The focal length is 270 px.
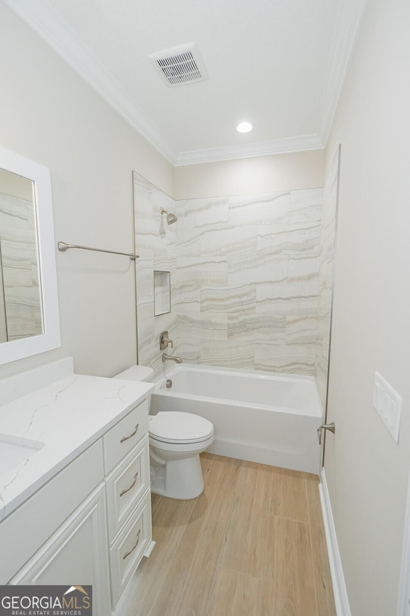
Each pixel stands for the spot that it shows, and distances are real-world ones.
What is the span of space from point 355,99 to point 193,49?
872mm

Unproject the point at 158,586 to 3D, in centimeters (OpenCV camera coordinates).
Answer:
(-21, 127, 124)

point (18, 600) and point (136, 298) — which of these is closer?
point (18, 600)

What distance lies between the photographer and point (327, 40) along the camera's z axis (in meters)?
1.40

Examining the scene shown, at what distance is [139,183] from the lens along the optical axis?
2121 millimetres

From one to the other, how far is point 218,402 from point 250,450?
0.43 metres

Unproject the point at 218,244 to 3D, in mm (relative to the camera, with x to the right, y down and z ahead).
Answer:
(133, -647, 2760)

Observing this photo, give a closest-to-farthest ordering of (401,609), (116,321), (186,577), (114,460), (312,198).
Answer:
(401,609) < (114,460) < (186,577) < (116,321) < (312,198)

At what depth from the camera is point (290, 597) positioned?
1201 millimetres

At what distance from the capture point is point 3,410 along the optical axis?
106cm

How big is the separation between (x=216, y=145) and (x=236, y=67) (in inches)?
38.5

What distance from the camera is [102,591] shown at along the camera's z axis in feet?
3.28

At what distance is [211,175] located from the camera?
8.88ft

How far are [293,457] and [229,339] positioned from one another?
3.94ft

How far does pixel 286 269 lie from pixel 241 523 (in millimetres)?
1988

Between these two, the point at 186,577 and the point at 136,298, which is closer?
the point at 186,577

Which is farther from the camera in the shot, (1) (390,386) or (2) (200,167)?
(2) (200,167)

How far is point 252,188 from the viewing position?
2.61 m

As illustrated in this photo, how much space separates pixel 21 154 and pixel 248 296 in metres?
2.06

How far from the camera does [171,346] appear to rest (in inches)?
110

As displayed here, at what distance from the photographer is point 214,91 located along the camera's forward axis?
178cm

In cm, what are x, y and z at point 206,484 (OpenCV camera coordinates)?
(1, 122, 188)

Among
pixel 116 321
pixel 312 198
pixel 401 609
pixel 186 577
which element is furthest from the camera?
pixel 312 198
